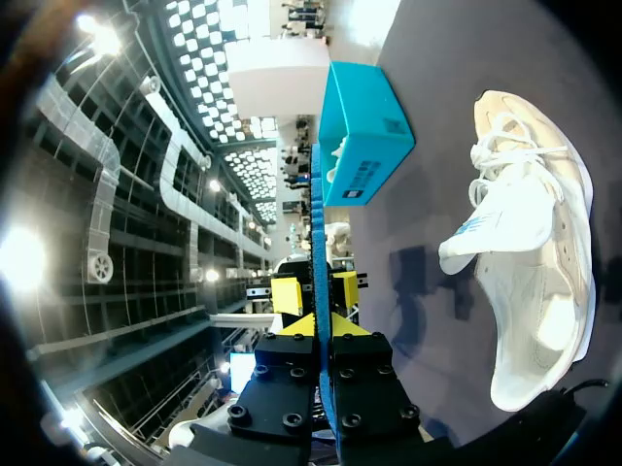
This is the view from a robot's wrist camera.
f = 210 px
The distance of the surface at [208, 237] from the surface at [255, 115] is about 15.7 feet.
Seen from the camera, the surface at [461, 216] lies at a depth of 0.8 feet.
From the camera's viewpoint, the closer of the surface at [431, 218] and the surface at [255, 115] is the surface at [431, 218].
The surface at [208, 237] sits 23.0 feet from the camera.
When the surface at [258, 357] and the surface at [155, 177] are compared by camera distance, the farther is the surface at [155, 177].
From the surface at [207, 345] to the surface at [155, 177] it is 21.1 feet.
